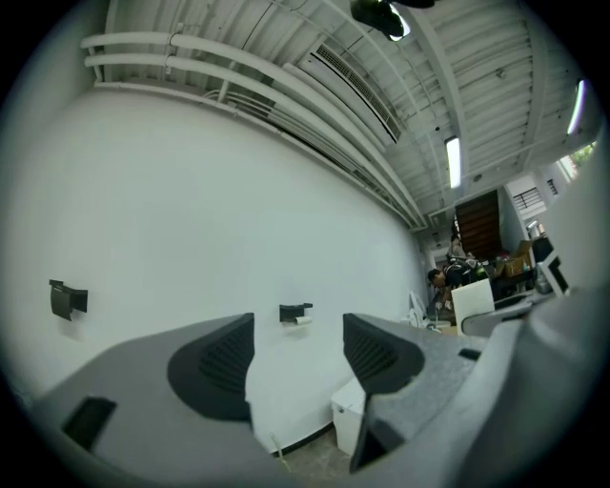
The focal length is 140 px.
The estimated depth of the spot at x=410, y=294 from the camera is 2.192m.
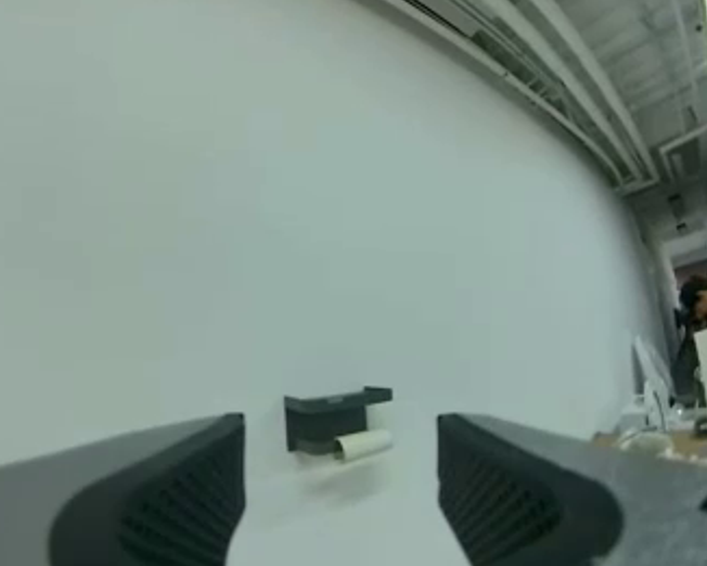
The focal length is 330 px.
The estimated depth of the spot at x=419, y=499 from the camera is 0.645m.
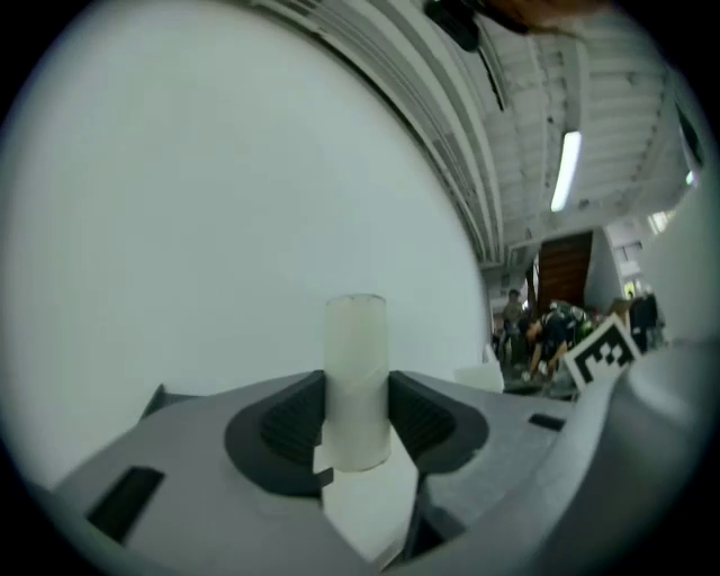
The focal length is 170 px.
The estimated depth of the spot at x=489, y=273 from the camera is 3.990m.
